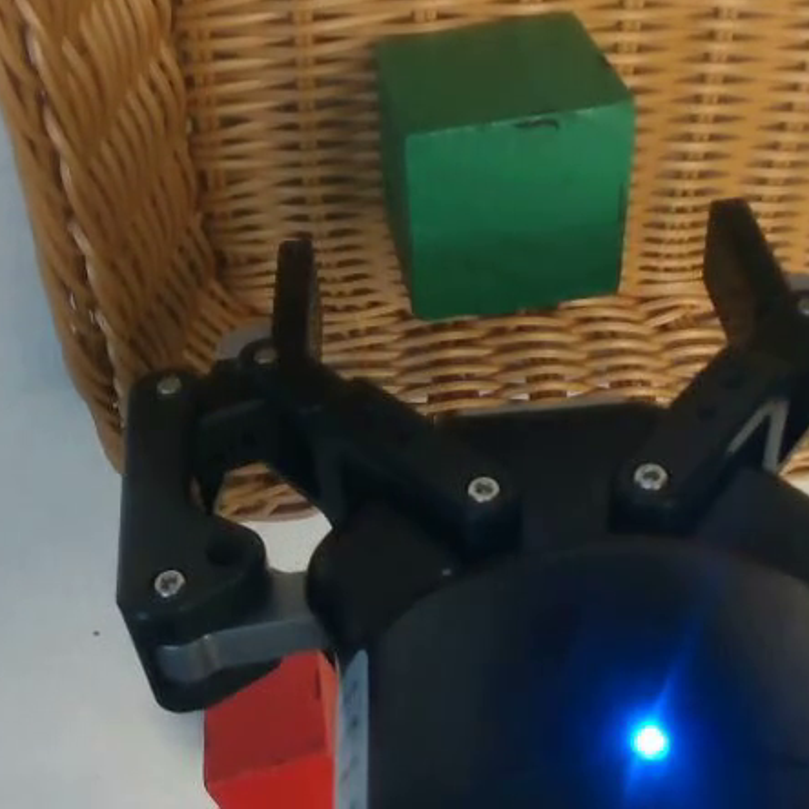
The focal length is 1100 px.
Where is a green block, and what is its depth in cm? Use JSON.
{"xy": [503, 157], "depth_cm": 23.4}
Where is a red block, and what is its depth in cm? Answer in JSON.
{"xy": [266, 751], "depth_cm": 41.5}
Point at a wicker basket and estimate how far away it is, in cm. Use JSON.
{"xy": [119, 174], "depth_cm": 25.3}
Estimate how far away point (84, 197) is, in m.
0.239
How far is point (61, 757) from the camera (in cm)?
47.6
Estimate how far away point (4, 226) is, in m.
0.310
